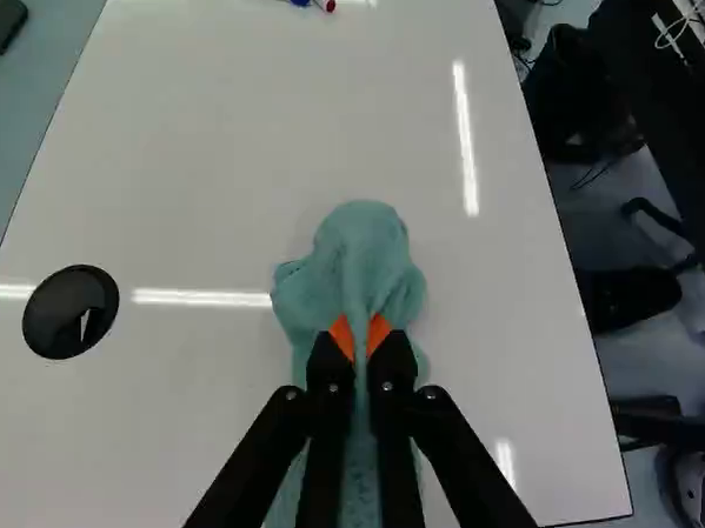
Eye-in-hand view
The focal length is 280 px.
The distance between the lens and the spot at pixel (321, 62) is thirty-nine centimetres.
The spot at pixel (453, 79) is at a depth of thirty-nine centimetres.
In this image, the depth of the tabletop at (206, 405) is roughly twenty-four centimetres.
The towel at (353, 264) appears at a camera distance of seventeen centimetres.
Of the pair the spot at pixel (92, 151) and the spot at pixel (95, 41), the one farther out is the spot at pixel (95, 41).
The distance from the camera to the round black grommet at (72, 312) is twenty-six centimetres.
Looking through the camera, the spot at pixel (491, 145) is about thirty-five centimetres away.
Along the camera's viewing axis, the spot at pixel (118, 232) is thirty centimetres out.
